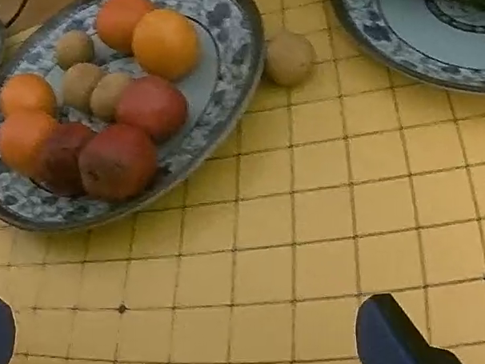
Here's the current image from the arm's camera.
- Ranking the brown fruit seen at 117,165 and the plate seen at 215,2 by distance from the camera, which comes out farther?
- the plate
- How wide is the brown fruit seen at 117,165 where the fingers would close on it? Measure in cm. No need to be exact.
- 3 cm
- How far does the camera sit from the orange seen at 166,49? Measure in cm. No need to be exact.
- 23 cm
